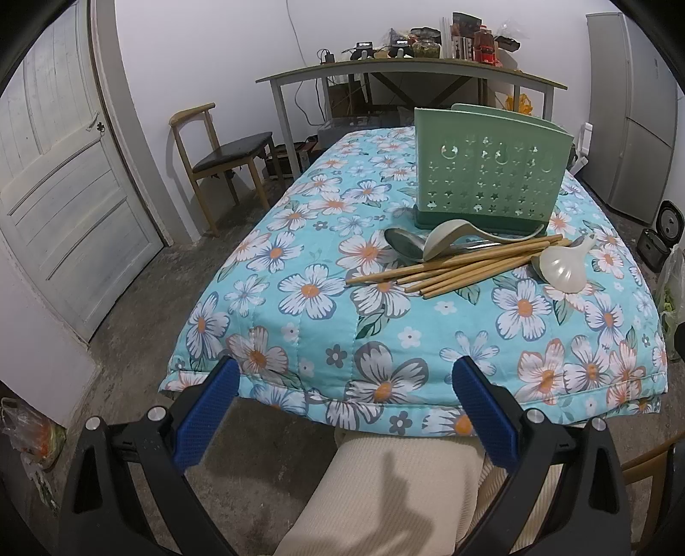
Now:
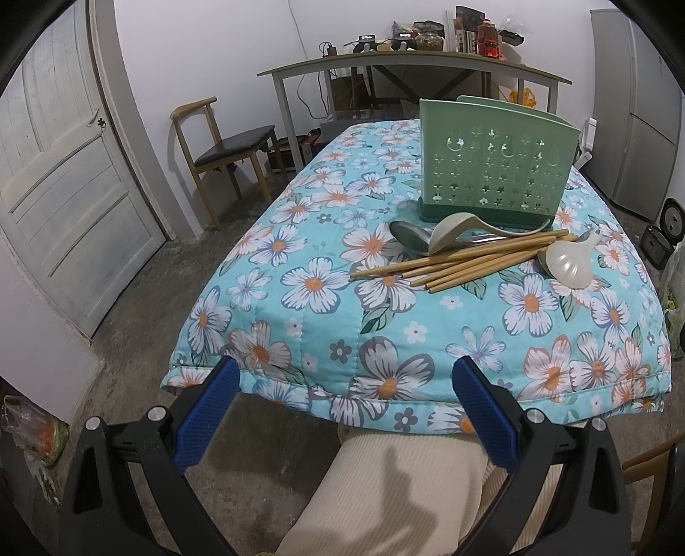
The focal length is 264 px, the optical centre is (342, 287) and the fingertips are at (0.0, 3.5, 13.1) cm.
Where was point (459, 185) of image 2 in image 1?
[453, 192]
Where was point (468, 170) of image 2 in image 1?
[462, 177]
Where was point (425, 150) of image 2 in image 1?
[419, 158]
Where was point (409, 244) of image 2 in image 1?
[404, 251]
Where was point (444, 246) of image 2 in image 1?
[438, 253]
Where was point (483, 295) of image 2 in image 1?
[477, 301]
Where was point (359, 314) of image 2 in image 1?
[355, 320]
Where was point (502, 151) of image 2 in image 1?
[496, 158]
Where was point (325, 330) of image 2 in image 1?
[321, 335]
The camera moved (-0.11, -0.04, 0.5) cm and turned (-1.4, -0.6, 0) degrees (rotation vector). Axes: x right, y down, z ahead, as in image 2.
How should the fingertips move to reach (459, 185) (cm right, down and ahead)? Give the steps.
Match in image 1: (453, 192)
Lens distortion: too large to triangulate
Depth ≈ 25.2 cm
Right of the camera ≈ 12.7 cm
Down from the camera ≈ -11.2 cm
Offset = (right, down, depth) − fingertips = (12.7, -11.2, 25.2) − (0.0, 3.5, 13.1) = (12.7, -14.7, 12.1) cm
Is that point where the fingertips would close? no
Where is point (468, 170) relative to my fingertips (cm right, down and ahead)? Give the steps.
Match in image 1: (462, 177)
Lens distortion: too large to triangulate
Depth ≈ 23.5 cm
Right of the camera ≈ 13.3 cm
Down from the camera ≈ -12.4 cm
Offset = (right, down, depth) − fingertips = (13.3, -12.4, 23.5) − (0.0, 3.5, 13.1) = (13.3, -15.9, 10.4) cm
Is that point where the fingertips would close? no
